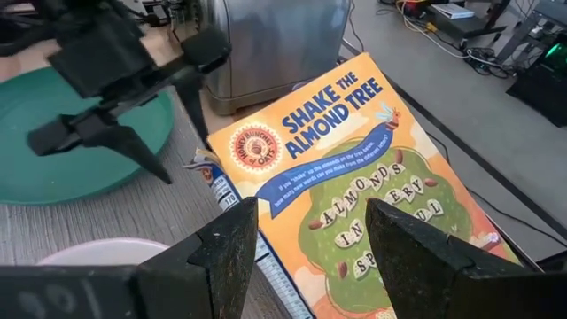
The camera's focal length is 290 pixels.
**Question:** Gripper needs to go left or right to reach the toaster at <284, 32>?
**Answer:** left

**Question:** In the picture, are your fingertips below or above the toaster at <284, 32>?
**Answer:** below

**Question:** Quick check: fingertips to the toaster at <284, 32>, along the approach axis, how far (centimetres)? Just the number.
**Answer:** 36.5

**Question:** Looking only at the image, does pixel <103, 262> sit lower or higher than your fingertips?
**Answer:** lower

